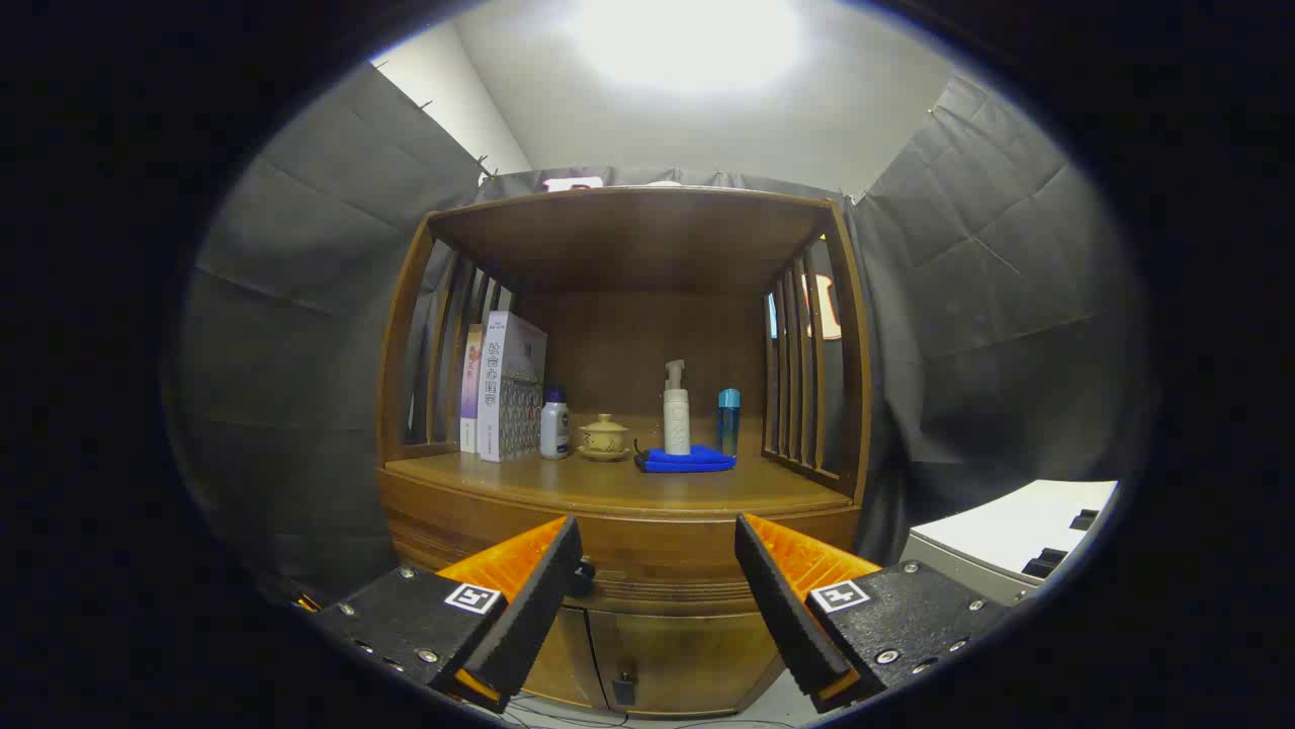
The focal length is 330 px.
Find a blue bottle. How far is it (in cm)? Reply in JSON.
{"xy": [730, 398], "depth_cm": 52.9}
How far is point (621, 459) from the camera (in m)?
0.533
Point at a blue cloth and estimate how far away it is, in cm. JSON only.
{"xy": [703, 462], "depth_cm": 46.0}
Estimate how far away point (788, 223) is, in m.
0.355
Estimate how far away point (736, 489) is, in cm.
36.0
